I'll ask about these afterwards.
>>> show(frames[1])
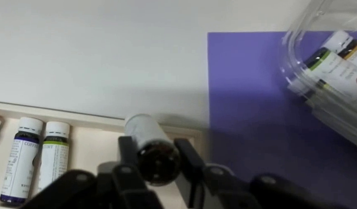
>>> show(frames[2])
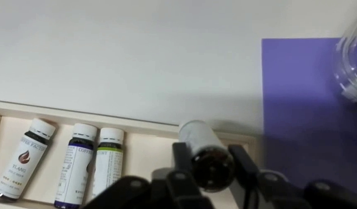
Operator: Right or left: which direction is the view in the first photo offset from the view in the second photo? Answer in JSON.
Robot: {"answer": "right"}
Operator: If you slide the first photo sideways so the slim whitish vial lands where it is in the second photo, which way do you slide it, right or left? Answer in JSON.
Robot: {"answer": "right"}
